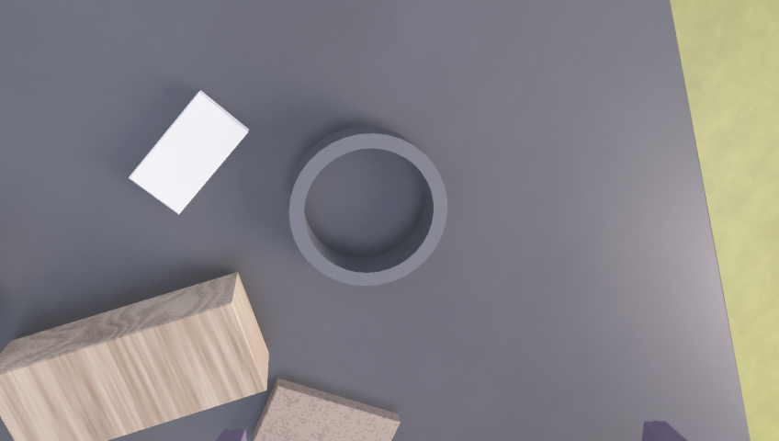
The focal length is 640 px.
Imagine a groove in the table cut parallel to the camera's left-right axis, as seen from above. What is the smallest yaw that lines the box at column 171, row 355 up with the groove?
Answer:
15°
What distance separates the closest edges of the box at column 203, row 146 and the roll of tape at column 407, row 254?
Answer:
35 millimeters
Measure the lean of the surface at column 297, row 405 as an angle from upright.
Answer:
90°
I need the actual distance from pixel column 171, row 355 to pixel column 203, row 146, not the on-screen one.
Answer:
119 millimeters
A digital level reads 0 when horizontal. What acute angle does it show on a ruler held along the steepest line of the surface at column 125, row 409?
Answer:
0°
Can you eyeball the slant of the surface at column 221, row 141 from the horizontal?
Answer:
0°
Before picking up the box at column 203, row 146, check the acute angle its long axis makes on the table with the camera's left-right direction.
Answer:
48°
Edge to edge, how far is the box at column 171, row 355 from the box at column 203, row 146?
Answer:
48 millimeters
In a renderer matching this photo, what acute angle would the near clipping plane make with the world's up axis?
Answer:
70°
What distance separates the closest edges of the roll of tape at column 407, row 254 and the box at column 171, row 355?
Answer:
44 millimeters
